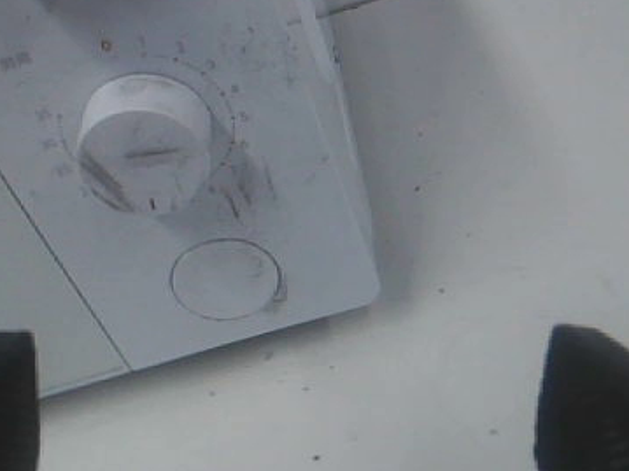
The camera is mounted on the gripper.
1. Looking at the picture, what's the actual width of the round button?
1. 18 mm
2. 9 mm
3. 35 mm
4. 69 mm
3.
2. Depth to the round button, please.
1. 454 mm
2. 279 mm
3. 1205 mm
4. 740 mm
2.
